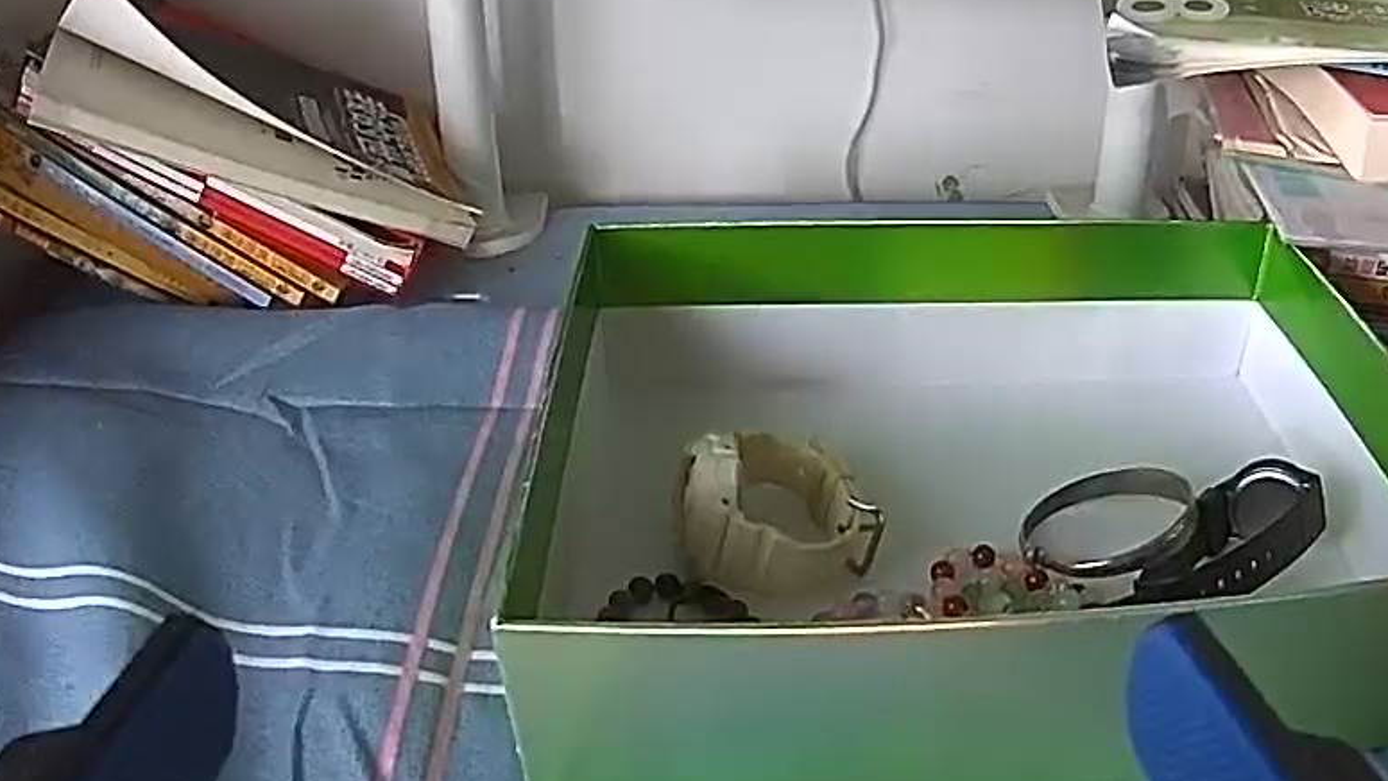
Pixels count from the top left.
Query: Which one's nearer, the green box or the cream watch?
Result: The cream watch sits closer.
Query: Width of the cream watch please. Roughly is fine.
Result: 65 millimeters, roughly.
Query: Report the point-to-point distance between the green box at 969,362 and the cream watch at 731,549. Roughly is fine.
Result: They're about 151 millimeters apart.
